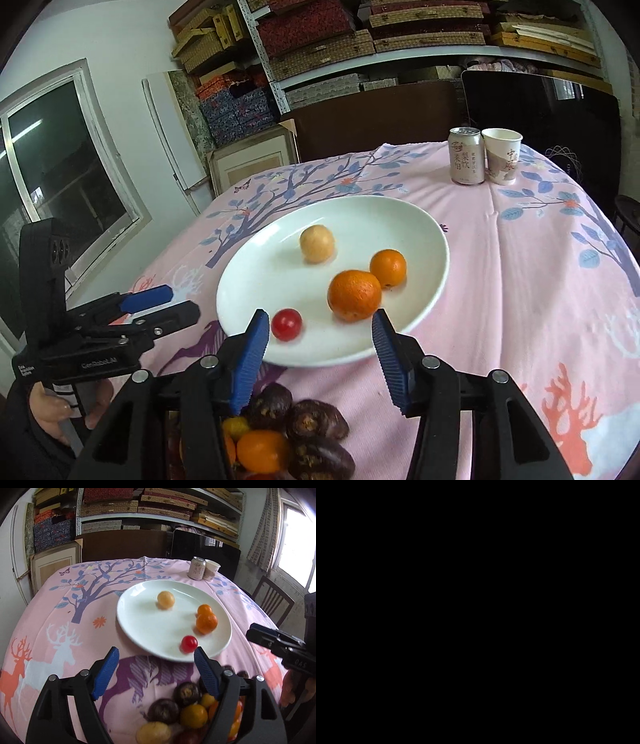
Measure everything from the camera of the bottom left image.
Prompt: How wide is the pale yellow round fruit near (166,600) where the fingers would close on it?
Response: 0.042 metres

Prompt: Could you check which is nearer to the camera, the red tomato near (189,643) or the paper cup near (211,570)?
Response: the red tomato

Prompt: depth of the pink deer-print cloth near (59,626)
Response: 0.209 metres

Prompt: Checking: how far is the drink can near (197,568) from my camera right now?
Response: 0.441 metres

